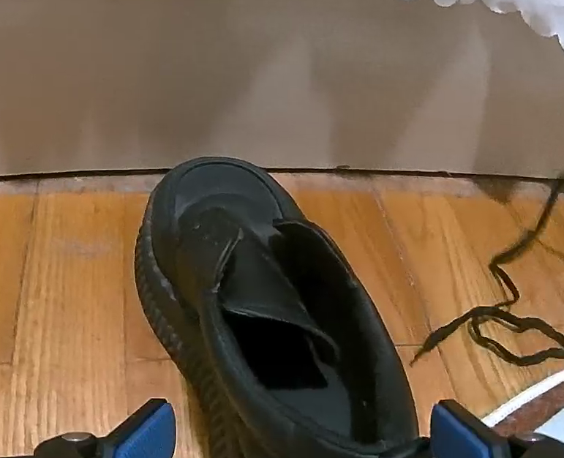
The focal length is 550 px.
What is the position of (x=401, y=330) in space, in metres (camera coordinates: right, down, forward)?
(0.082, 0.069, 0.361)

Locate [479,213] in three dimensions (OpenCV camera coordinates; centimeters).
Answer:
(18.0, -1.7, 47.4)

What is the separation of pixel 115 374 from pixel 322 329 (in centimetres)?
13.6

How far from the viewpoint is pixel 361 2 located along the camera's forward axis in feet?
1.178

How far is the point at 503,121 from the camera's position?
466 mm

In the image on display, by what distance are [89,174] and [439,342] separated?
0.293m

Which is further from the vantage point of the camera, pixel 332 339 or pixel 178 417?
pixel 178 417

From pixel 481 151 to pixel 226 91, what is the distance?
24.9 cm

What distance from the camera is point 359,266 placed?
39.7cm

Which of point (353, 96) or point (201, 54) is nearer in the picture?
point (201, 54)

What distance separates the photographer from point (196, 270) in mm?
233

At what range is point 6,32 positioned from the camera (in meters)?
0.312

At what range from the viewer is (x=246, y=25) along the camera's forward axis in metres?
0.355

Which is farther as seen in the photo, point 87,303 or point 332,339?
point 87,303

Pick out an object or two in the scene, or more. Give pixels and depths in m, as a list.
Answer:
- black unlaced shoe (282, 342): 0.231 m
- black shoelace (508, 328): 0.380 m

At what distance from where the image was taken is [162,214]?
0.308 m

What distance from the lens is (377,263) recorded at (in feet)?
1.321

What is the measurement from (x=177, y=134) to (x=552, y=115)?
34.6 centimetres
